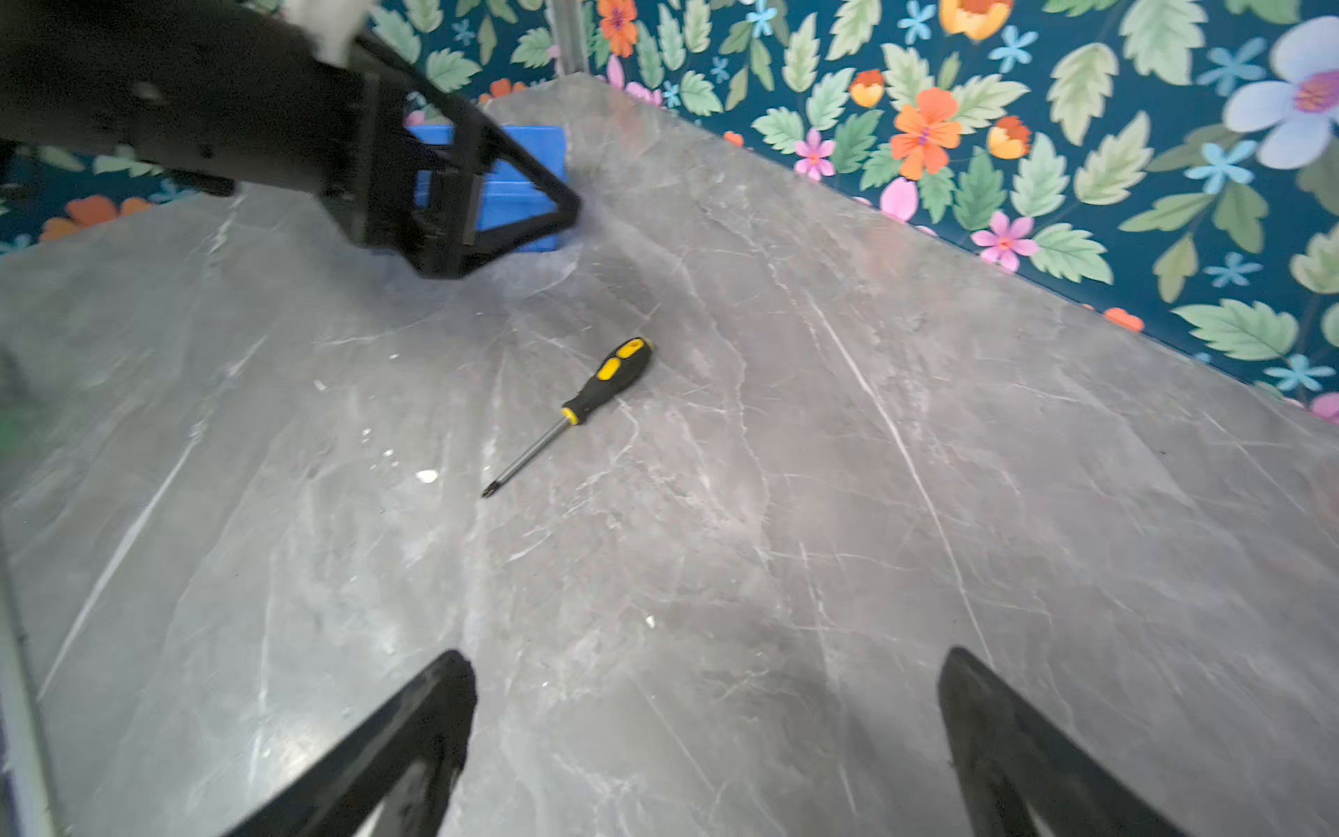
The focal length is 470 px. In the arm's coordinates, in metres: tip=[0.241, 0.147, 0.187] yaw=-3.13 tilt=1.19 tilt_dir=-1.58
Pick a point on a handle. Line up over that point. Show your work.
Handle: pixel (625, 364)
Going straight down, the gripper lands at: (672, 774)
Error right in the picture ≈ -0.040 m
Error up in the picture ≈ 0.231 m
Picture right, in the arm's axes = (cos(yaw), sin(yaw)) = (cos(-3.13), sin(-3.13)) = (-1.000, -0.012)
Picture up, in the arm's axes = (-sin(yaw), cos(yaw)) = (0.012, -1.000)
Move = error right × picture right + error up × picture up = -0.040 × (-1.000, -0.012) + 0.231 × (0.012, -1.000) = (0.043, -0.231) m
Goal = tip + move = (0.241, 0.147) + (0.043, -0.231) = (0.284, -0.084) m
Length of the move = √(0.043² + (-0.231)²) = 0.235 m
Lined up to begin with (within 0.02 m)? 0.235 ≥ 0.02, so no
